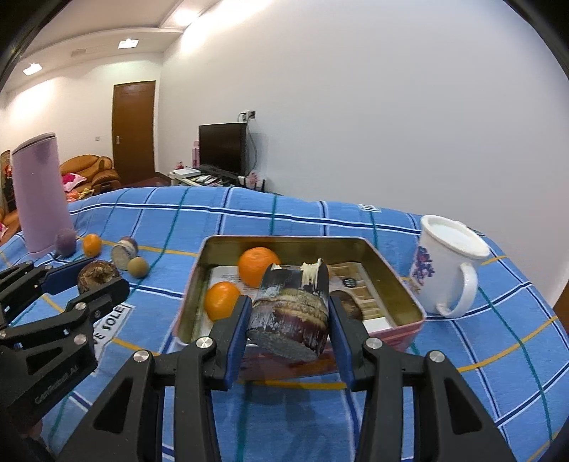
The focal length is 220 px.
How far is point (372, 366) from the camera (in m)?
0.066
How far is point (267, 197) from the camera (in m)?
0.341
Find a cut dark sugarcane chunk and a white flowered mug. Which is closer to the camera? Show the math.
Cut dark sugarcane chunk: at (289, 316), depth ≈ 9.0 cm
White flowered mug: at (449, 254), depth ≈ 18.0 cm
Compare the depths: 9.0 < 18.0
Closer to the camera: cut dark sugarcane chunk
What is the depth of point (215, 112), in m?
1.922
